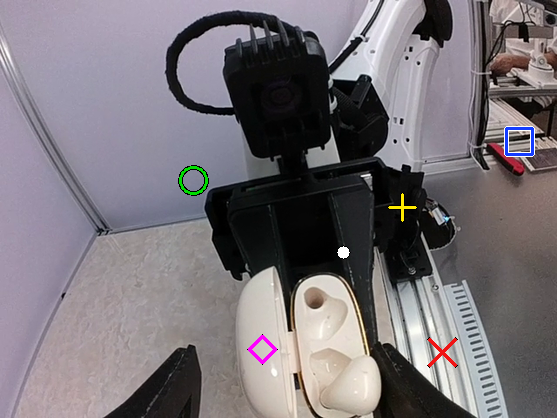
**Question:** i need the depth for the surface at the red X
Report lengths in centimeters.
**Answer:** 33.4 cm

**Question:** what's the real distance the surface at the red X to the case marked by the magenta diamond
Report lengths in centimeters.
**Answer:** 36.7 cm

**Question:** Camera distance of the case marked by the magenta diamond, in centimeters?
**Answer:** 7.8 cm

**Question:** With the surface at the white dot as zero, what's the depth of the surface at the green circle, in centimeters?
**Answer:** 60.4 cm

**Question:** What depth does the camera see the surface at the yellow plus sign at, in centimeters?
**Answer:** 41.3 cm

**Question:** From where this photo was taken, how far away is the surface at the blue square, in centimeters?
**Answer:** 61.8 cm

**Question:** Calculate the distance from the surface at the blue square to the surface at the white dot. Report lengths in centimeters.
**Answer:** 80.3 cm

